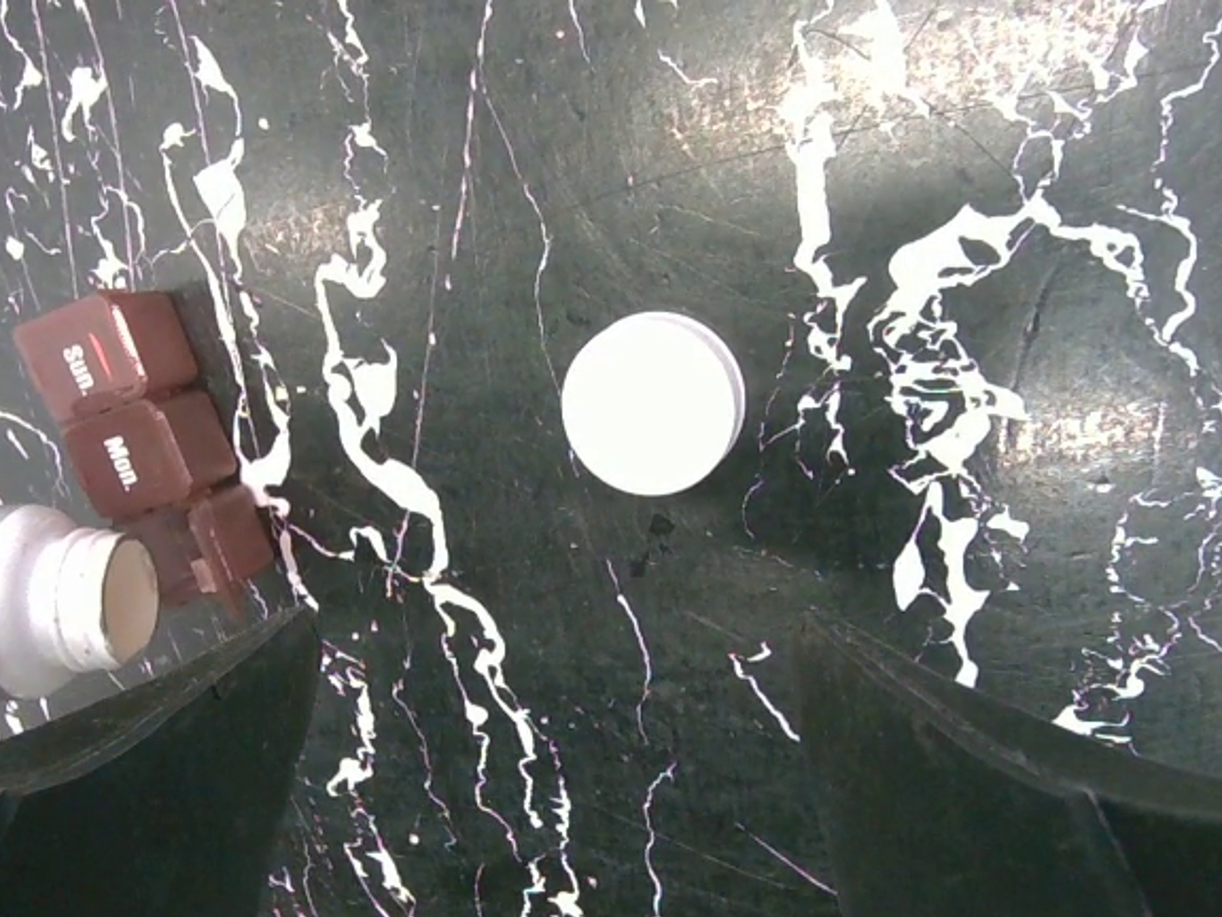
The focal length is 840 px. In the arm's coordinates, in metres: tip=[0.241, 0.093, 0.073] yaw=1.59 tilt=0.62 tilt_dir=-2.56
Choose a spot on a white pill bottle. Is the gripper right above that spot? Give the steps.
White pill bottle: pixel (3, 599)
Where the gripper would land: (644, 518)
Error right in the image ≈ -0.136 m
Error up in the image ≈ -0.015 m
Image right, in the arm's axes = (cos(yaw), sin(yaw)) = (cos(1.59), sin(1.59)) = (-0.019, 1.000)
Image up, in the arm's axes = (-sin(yaw), cos(yaw)) = (-1.000, -0.019)
Move = error right * image right + error up * image up = -0.136 * (-0.019, 1.000) + (-0.015) * (-1.000, -0.019) = (0.018, -0.136) m
Target = tip + move = (0.241, 0.093) + (0.018, -0.136) = (0.259, -0.043) m
Length of the move = sqrt(0.018^2 + (-0.136)^2) = 0.137 m
Lined up (within 0.02 m)? 0.137 >= 0.02, so no
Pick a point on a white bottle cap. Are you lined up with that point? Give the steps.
White bottle cap: pixel (654, 391)
Where the gripper would land: (644, 518)
Error right in the image ≈ 0.004 m
Error up in the image ≈ 0.034 m
Image right, in the arm's axes = (cos(yaw), sin(yaw)) = (cos(1.59), sin(1.59)) = (-0.019, 1.000)
Image up, in the arm's axes = (-sin(yaw), cos(yaw)) = (-1.000, -0.019)
Move = error right * image right + error up * image up = 0.004 * (-0.019, 1.000) + 0.034 * (-1.000, -0.019) = (-0.034, 0.003) m
Target = tip + move = (0.241, 0.093) + (-0.034, 0.003) = (0.207, 0.096) m
Length of the move = sqrt((-0.034)^2 + 0.003^2) = 0.034 m
Lined up (within 0.02 m)? 0.034 >= 0.02, so no
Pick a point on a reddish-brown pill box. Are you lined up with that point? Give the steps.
Reddish-brown pill box: pixel (113, 349)
Where the gripper would land: (644, 518)
Error right in the image ≈ -0.136 m
Error up in the image ≈ 0.038 m
Image right, in the arm's axes = (cos(yaw), sin(yaw)) = (cos(1.59), sin(1.59)) = (-0.019, 1.000)
Image up, in the arm's axes = (-sin(yaw), cos(yaw)) = (-1.000, -0.019)
Move = error right * image right + error up * image up = -0.136 * (-0.019, 1.000) + 0.038 * (-1.000, -0.019) = (-0.035, -0.137) m
Target = tip + move = (0.241, 0.093) + (-0.035, -0.137) = (0.206, -0.044) m
Length of the move = sqrt((-0.035)^2 + (-0.137)^2) = 0.141 m
Lined up (within 0.02 m)? 0.141 >= 0.02, so no
